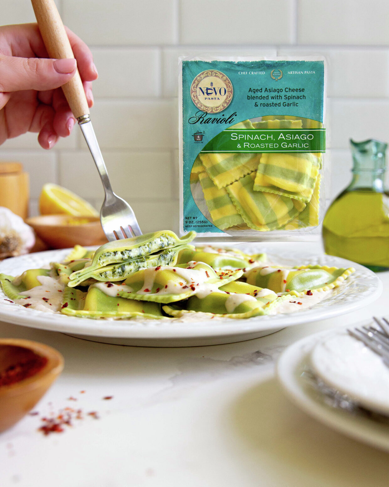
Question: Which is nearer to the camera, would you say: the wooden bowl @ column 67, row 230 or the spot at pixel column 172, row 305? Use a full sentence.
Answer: Looking at the wooden bowl @ column 67, row 230 and the spot at pixel column 172, row 305, the camera sits closer to the spot at pixel column 172, row 305.

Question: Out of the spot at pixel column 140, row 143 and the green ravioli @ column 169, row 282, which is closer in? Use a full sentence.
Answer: Weighing the spot at pixel column 140, row 143 against the green ravioli @ column 169, row 282 for camera distance, the nearer is the green ravioli @ column 169, row 282.

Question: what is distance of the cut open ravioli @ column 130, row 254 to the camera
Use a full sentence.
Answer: Seen from the camera, the cut open ravioli @ column 130, row 254 lies at a depth of 55.1 cm.

